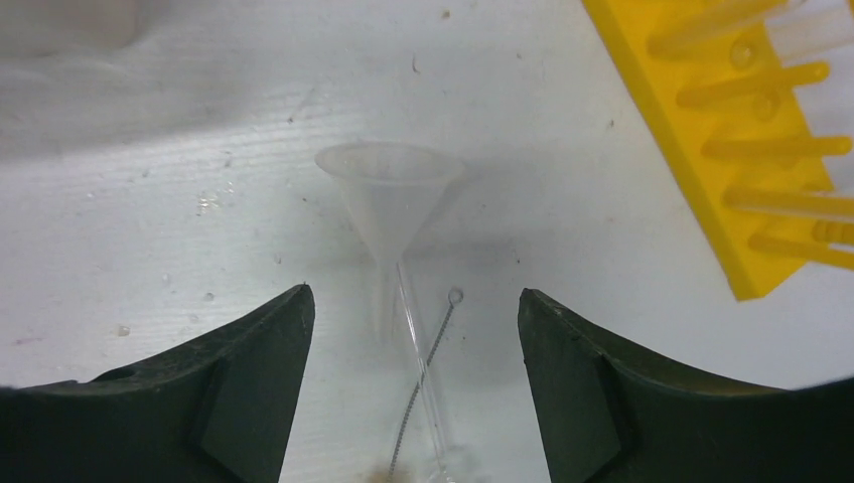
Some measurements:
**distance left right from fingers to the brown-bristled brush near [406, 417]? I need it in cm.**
0.7 cm to the left

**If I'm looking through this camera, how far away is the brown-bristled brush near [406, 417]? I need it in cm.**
~24.3 cm

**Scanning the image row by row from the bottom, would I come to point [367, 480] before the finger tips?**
yes

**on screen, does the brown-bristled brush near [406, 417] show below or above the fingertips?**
below

